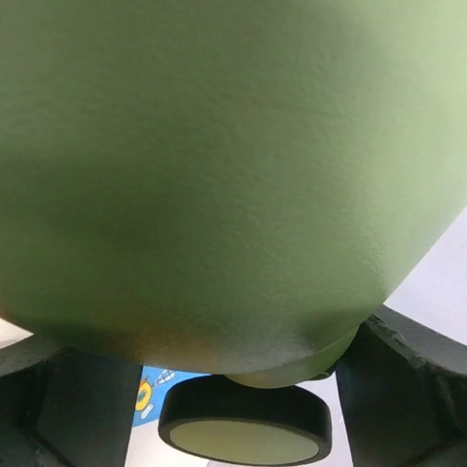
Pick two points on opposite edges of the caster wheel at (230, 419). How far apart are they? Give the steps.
Actual size ≈ 5.1 cm
Opposite edges: (161, 410), (331, 434)
Size in pixels = √((331 - 161)² + (434 - 410)²) = 172 px
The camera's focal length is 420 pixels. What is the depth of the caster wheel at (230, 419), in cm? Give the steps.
Distance = focal length × actual size / size in pixels = 420 × 5.1 / 172 = 12.5 cm
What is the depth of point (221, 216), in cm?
5.9
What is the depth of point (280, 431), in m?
0.119
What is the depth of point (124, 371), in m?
0.112
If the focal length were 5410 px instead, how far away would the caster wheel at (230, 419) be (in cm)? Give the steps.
Distance = focal length × actual size / size in pixels = 5410 × 5.1 / 172 = 160.4 cm
